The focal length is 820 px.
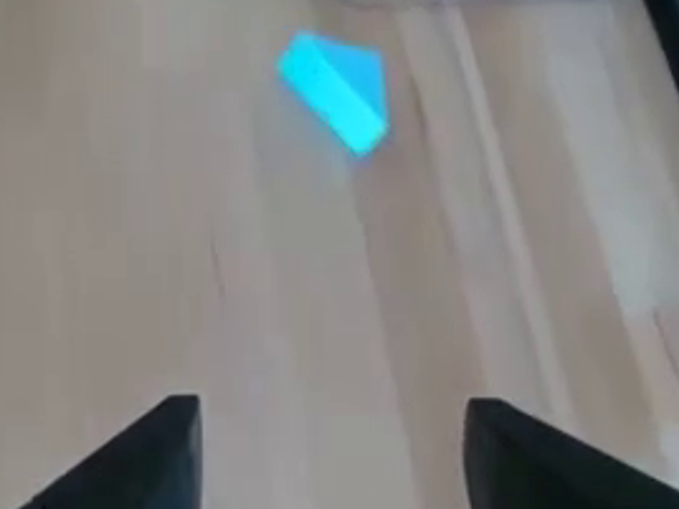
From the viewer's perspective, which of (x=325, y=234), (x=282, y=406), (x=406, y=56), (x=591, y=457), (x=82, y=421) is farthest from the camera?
(x=406, y=56)

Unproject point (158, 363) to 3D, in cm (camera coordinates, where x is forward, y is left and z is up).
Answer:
(31.9, 7.3, -4.4)

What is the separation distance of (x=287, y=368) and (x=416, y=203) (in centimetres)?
11.4

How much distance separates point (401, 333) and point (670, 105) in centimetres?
26.0

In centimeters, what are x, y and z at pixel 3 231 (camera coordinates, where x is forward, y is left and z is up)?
(31.1, 13.3, 0.9)

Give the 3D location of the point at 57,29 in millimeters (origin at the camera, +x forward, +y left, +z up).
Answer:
(357, 126, 100)

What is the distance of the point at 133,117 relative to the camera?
35.7cm

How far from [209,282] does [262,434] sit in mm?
67

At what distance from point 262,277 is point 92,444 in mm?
104

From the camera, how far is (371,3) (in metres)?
0.448

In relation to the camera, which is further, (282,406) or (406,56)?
(406,56)

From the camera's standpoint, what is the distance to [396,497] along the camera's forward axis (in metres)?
0.343

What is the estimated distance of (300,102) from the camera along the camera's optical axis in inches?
15.80

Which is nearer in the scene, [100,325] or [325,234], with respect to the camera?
[100,325]

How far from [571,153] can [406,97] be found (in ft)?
0.339

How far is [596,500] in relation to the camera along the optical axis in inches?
3.02

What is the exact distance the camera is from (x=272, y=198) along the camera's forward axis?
14.67 inches

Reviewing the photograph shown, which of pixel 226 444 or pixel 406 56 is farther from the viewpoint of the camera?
pixel 406 56

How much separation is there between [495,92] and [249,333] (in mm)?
211

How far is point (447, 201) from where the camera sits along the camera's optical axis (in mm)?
418

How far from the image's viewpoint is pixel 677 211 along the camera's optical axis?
0.491 meters

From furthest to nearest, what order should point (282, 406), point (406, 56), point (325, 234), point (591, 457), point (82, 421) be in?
point (406, 56)
point (325, 234)
point (282, 406)
point (82, 421)
point (591, 457)

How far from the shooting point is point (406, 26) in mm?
454
